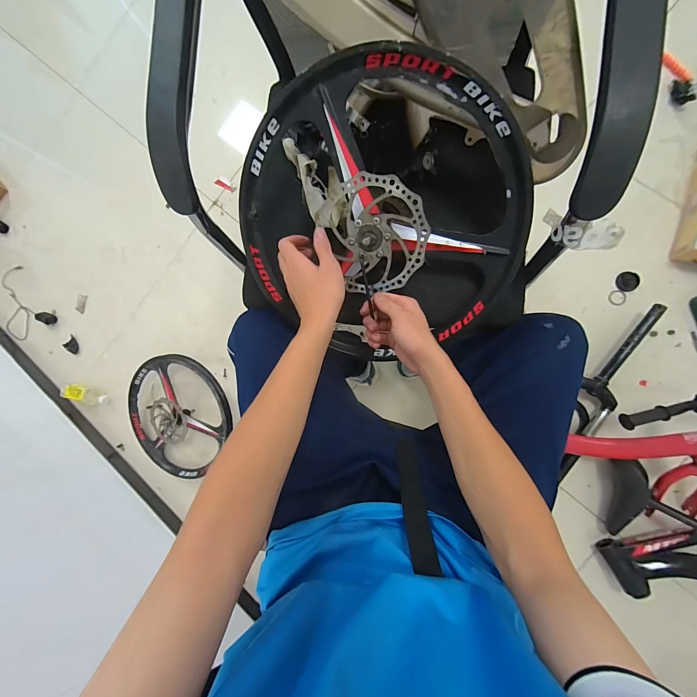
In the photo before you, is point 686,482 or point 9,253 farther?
point 9,253

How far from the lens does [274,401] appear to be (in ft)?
1.053

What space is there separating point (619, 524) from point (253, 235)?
113.1 centimetres

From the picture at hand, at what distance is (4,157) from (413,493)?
198.1 cm

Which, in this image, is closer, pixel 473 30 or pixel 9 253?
pixel 473 30

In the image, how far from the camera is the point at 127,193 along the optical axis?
1.074 meters

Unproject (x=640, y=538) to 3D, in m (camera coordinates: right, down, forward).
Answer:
(0.779, 0.506, 0.811)

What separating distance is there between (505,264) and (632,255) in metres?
0.709

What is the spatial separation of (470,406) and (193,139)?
4.408 ft

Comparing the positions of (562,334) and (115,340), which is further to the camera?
(115,340)

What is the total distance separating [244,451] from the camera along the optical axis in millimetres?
287

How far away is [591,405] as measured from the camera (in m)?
0.855

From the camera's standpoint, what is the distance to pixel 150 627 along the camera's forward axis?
203 mm

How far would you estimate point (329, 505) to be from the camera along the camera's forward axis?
454 millimetres

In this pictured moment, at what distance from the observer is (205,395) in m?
1.096

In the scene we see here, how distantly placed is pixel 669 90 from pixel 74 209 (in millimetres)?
1971

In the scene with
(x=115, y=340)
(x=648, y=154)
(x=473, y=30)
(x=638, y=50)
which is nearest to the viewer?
(x=638, y=50)

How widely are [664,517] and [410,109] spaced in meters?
1.143

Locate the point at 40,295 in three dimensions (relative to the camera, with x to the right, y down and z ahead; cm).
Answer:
(-124.7, -21.5, 123.4)

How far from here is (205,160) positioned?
46.89 inches

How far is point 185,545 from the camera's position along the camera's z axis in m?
0.244

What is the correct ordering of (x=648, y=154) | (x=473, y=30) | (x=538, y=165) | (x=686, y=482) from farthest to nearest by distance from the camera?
1. (x=648, y=154)
2. (x=686, y=482)
3. (x=538, y=165)
4. (x=473, y=30)

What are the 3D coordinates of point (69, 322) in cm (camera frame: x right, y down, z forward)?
(-108.4, -10.1, 118.3)
